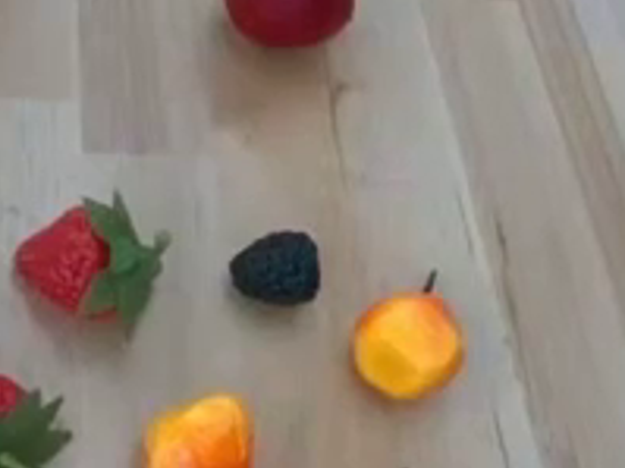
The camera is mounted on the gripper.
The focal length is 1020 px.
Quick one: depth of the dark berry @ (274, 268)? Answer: 30.3 cm
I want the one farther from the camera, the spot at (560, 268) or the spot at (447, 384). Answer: the spot at (560, 268)
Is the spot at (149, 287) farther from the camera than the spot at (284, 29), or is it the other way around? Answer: the spot at (284, 29)
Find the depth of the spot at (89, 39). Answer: 34.0 cm
